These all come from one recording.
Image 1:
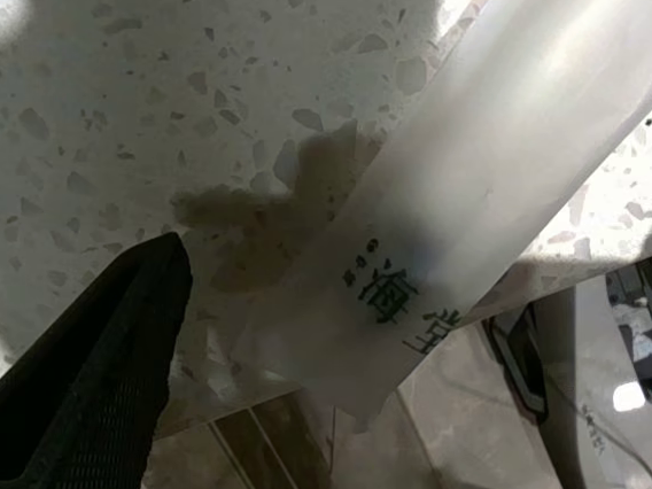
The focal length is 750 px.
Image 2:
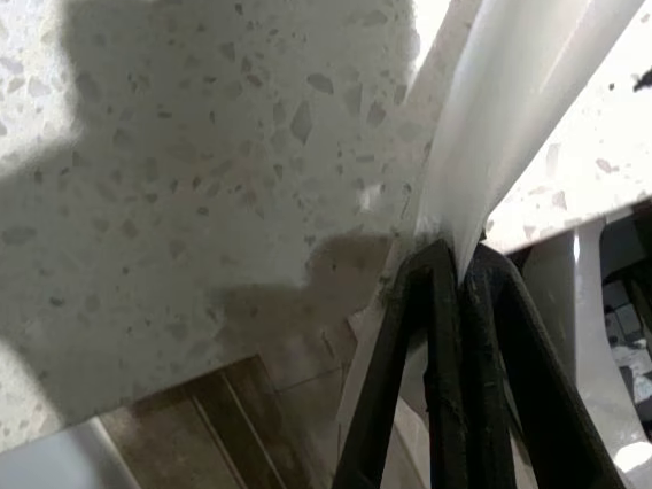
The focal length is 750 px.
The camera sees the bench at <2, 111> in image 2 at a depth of 16 cm.
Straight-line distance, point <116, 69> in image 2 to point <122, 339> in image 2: 6 cm.
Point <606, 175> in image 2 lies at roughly 16 cm from the camera.
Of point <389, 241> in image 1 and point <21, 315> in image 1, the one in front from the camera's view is point <389, 241> in image 1.
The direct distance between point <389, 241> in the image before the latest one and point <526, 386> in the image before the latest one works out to 91 cm.
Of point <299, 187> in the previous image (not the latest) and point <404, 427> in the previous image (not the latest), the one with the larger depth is point <404, 427> in the previous image (not the latest).
